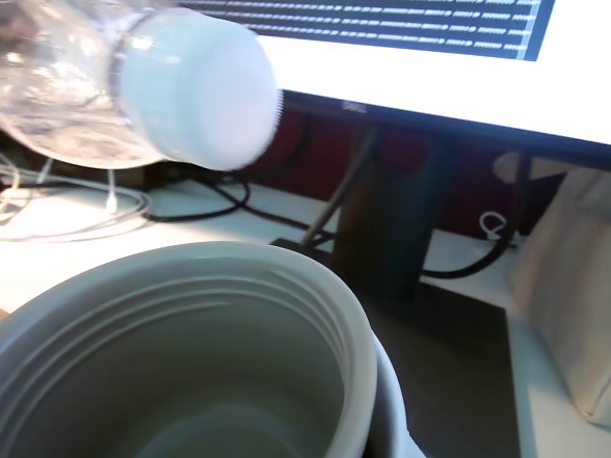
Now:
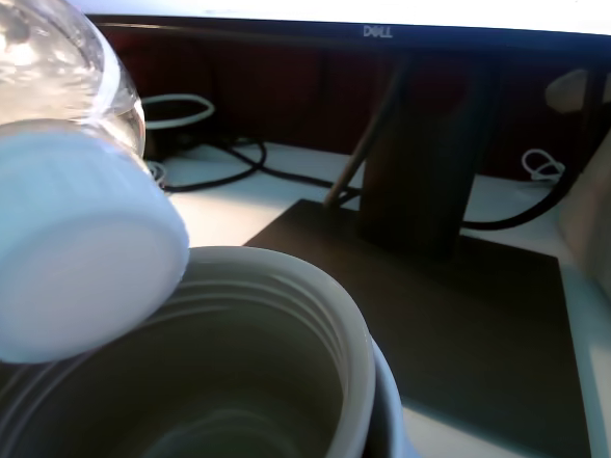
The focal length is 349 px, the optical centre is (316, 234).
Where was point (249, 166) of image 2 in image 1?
[233, 204]
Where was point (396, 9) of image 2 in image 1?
[370, 92]
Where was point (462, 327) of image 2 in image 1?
[417, 364]
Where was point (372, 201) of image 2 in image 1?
[345, 244]
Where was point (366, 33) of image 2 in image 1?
[346, 107]
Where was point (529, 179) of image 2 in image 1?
[485, 238]
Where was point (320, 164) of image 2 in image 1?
[299, 208]
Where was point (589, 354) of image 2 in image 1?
[528, 396]
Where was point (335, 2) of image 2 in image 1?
[323, 80]
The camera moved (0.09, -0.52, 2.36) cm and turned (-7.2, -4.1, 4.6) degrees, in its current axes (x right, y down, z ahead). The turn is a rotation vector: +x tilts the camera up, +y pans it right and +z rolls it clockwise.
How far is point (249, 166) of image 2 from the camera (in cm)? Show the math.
Same point in image 1: (233, 204)
Lens distortion: small
Without the rotation = (233, 204) rotated by (7.2, 4.1, -4.6) degrees = (254, 166)
Shift in x = 254 − 249 = 5 px, too small to triangulate
Depth by eye ≈ 43.1 cm
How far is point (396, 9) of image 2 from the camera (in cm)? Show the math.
Same point in image 1: (370, 92)
Lens distortion: small
Without the rotation = (370, 92) rotated by (7.2, 4.1, -4.6) degrees = (386, 30)
Shift in y = 30 − 9 = 21 px
Pixels from centre = 30 − 234 = -204 px
Depth = (focal length × move down − pixels from centre × move ahead) ÷ shift = (349 × (-0.52) − (-204) × 2.36) ÷ 21 = (-181.48 − (-481.44)) ÷ 21 = 299.96 ÷ 21 = 14.3 cm
